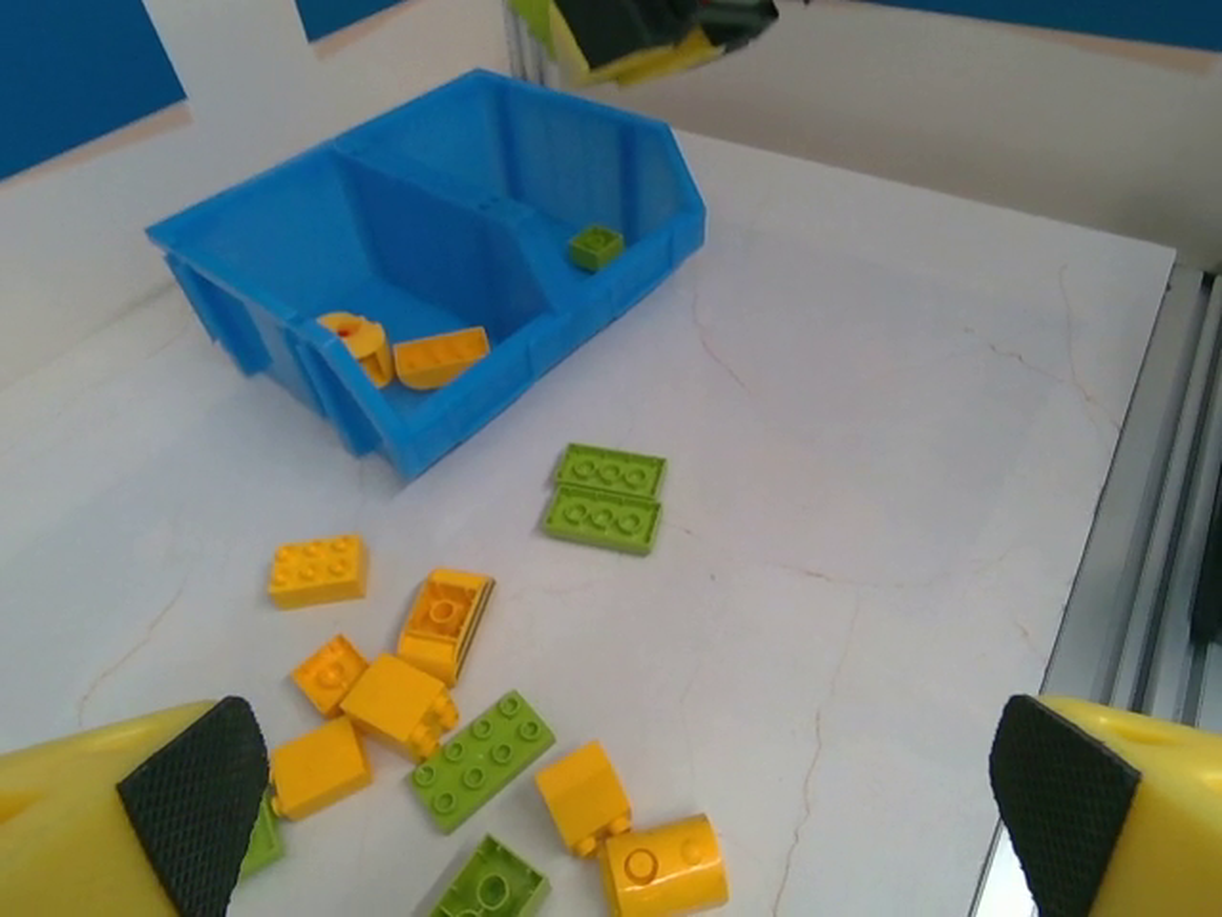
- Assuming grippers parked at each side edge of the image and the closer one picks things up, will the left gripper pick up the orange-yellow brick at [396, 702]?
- yes
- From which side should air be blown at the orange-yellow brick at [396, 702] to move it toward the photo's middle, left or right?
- left
